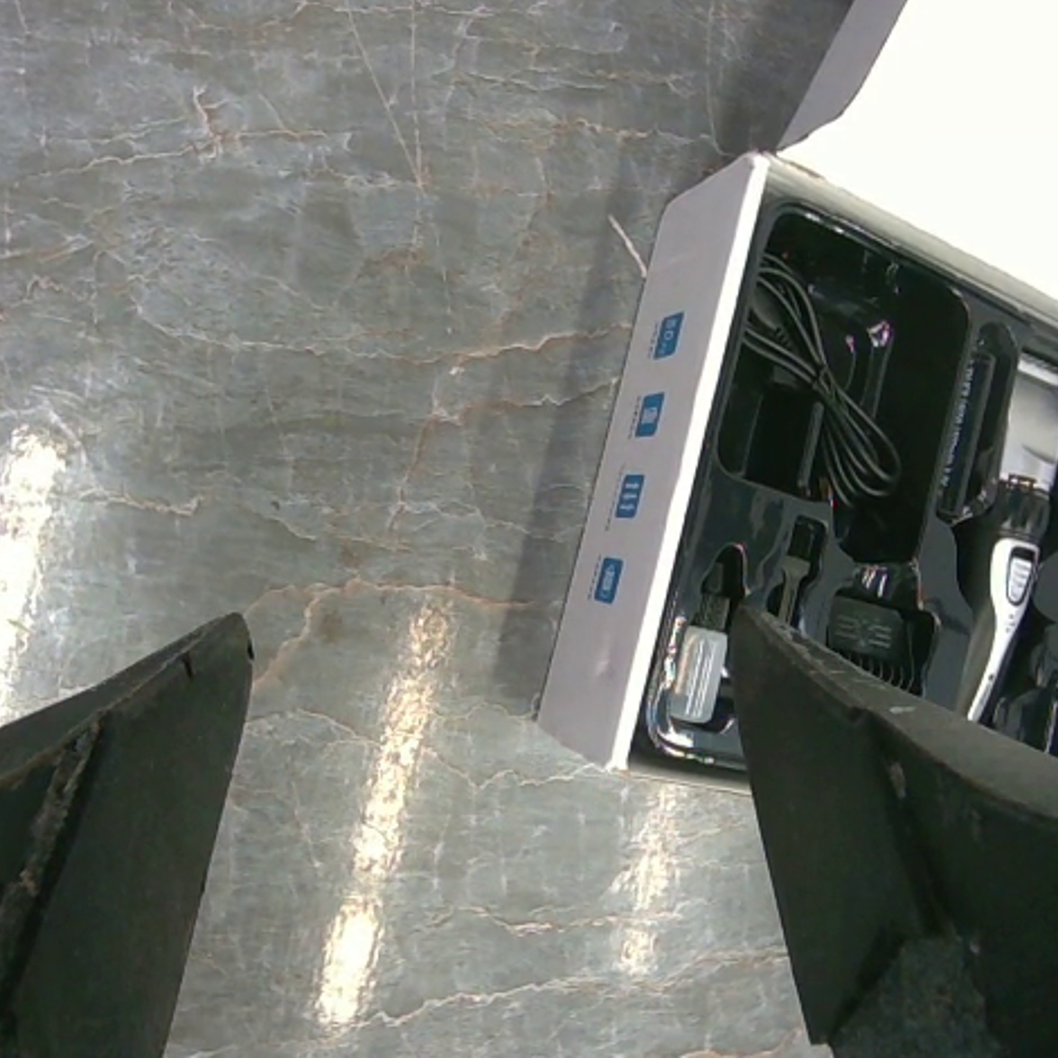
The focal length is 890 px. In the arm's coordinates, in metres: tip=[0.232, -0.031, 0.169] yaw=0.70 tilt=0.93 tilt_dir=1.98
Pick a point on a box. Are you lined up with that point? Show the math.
Box: pixel (984, 124)
Spot straight below the gripper: (325, 574)
Offset right in the picture ≈ 0.200 m
Offset up in the picture ≈ 0.146 m
Picture right, in the arm's axes = (cos(yaw), sin(yaw)) = (cos(0.70), sin(0.70)) = (0.765, 0.644)
Picture up, in the arm's axes = (-sin(yaw), cos(yaw)) = (-0.644, 0.765)
Move = offset right × picture right + offset up × picture up = 0.200 × (0.765, 0.644) + 0.146 × (-0.644, 0.765) = (0.059, 0.240) m
Goal = tip + move = (0.232, -0.031) + (0.059, 0.240) = (0.291, 0.209) m
Distance to move = √(0.059² + 0.240²) = 0.247 m
Lined up (within 0.02 m)? 0.247 ≥ 0.02, so no
